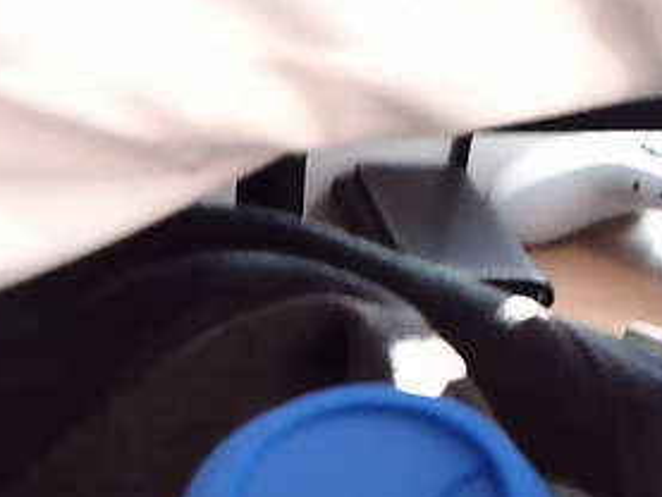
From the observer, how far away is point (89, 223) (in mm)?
260

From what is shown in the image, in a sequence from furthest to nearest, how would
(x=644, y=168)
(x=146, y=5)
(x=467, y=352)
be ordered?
(x=644, y=168)
(x=467, y=352)
(x=146, y=5)

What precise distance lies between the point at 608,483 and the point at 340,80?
134 millimetres

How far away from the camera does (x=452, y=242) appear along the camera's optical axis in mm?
415

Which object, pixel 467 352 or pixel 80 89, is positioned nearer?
pixel 80 89

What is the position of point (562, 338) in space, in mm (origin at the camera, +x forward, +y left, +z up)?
(308, -66, -26)

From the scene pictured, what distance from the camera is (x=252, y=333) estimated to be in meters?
0.255

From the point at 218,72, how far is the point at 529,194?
27.0 cm

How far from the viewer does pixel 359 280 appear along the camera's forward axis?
0.292 meters

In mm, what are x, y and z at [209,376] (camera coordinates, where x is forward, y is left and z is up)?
(252, 29, -30)

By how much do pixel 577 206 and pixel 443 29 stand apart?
0.265 m

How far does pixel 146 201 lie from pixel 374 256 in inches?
3.11

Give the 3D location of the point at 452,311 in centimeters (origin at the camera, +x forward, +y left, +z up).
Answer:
(30.7, -3.5, -1.8)

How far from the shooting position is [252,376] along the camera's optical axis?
0.254m

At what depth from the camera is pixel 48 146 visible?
24.3cm

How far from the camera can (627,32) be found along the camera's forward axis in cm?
24.4

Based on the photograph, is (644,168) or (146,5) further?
(644,168)

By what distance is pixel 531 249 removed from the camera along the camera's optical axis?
48.5 cm

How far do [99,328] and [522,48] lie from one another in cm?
12.7

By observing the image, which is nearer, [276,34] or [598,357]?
[276,34]

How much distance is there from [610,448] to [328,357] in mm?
89

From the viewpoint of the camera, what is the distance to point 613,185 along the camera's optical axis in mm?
473

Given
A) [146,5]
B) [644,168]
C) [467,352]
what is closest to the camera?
[146,5]
